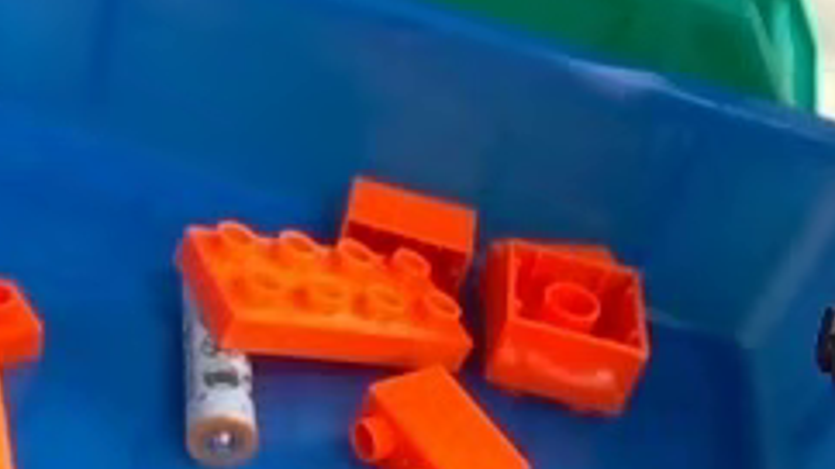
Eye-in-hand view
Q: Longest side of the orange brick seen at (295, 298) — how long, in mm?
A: 60 mm
